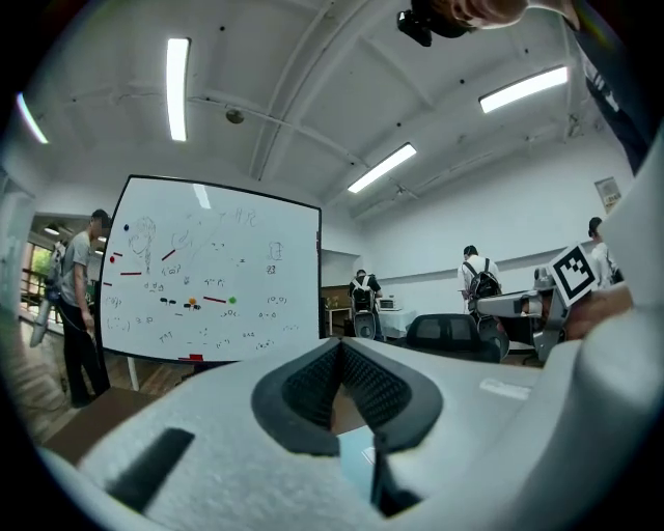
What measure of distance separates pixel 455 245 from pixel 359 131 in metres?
2.545

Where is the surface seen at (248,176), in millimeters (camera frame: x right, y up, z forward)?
(-1676, 1660, 2623)

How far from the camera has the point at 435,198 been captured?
2.741 metres

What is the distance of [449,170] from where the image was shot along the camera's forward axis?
2184 mm

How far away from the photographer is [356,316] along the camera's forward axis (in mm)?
2234

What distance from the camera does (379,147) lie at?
220.2 cm

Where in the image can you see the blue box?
(359, 467)

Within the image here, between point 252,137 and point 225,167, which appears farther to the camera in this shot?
point 225,167

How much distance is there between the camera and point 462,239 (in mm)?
2345

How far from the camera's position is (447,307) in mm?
2481

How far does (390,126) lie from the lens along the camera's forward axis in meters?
1.832

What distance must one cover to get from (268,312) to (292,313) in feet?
0.412

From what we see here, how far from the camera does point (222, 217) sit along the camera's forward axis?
26.92 inches

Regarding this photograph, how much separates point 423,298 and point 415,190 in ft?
7.347

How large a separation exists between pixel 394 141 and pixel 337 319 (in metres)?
4.695

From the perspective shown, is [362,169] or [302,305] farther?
[362,169]

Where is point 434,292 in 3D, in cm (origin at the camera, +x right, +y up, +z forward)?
(195.3, -61.9, 272.3)

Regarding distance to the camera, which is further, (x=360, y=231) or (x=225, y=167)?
(x=360, y=231)
